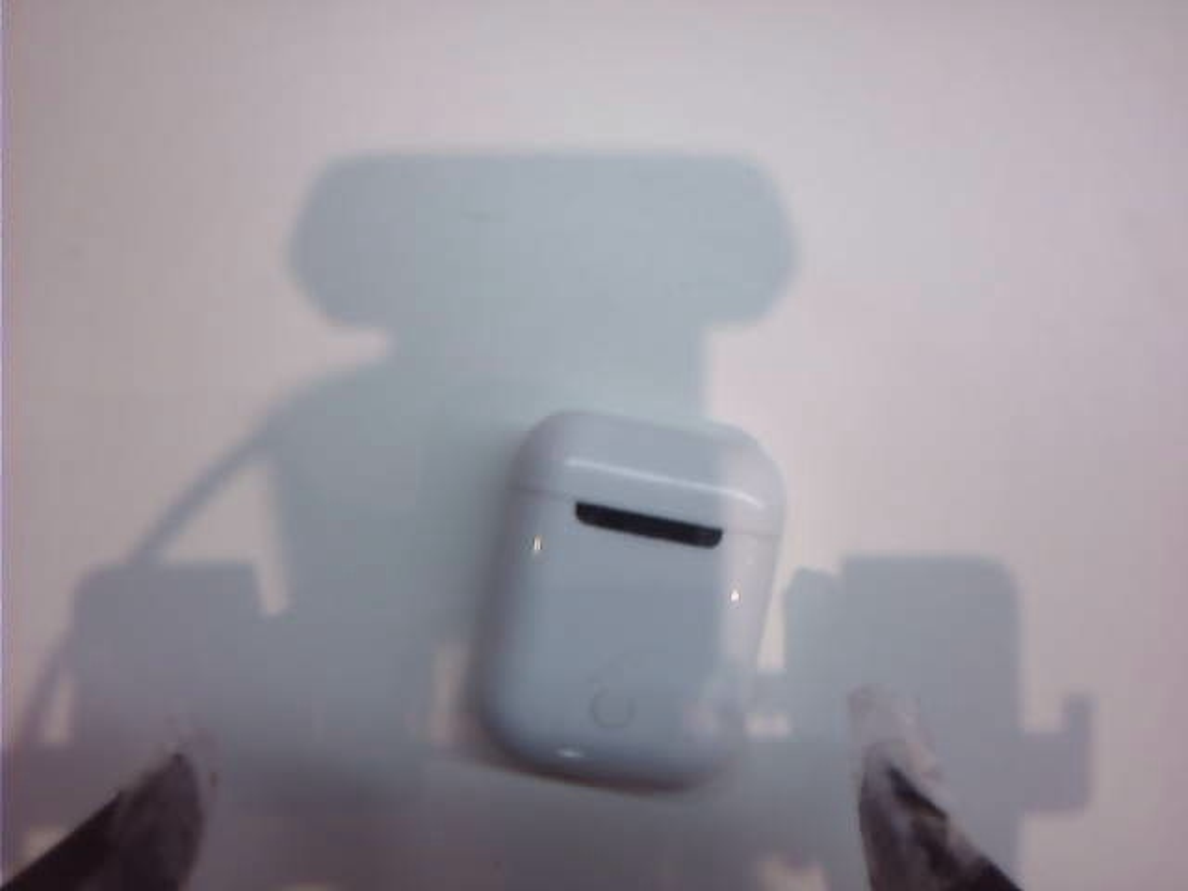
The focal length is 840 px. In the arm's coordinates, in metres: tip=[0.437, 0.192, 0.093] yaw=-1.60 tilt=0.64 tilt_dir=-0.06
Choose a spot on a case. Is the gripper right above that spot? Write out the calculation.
Case: pixel (632, 594)
Where the gripper would land: (541, 715)
Gap right in the picture ≈ 0.012 m
Gap up in the picture ≈ 0.018 m
Picture right, in the arm's axes = (cos(yaw), sin(yaw)) = (cos(-1.60), sin(-1.60)) = (-0.029, -1.000)
Picture up, in the arm's axes = (-sin(yaw), cos(yaw)) = (1.000, -0.029)
Move = gap right × picture right + gap up × picture up = 0.012 × (-0.029, -1.000) + 0.018 × (1.000, -0.029) = (0.018, -0.013) m
New position = tip + move = (0.437, 0.192) + (0.018, -0.013) = (0.455, 0.179) m
Distance to move = √(0.018² + (-0.013)²) = 0.022 m
Lined up (within 0.02 m)? 0.022 ≥ 0.02, so no
